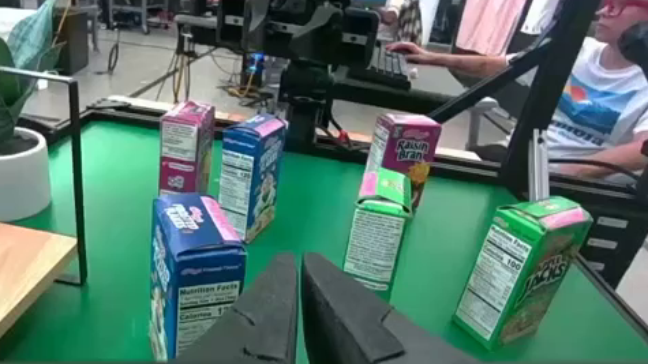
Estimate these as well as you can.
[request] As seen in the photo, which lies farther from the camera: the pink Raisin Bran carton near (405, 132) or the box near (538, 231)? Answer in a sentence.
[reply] Comparing how far the pink Raisin Bran carton near (405, 132) and the box near (538, 231) are from the camera, the farther is the pink Raisin Bran carton.
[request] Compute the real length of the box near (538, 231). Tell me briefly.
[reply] The estimated length of the box near (538, 231) is 138 millimetres.
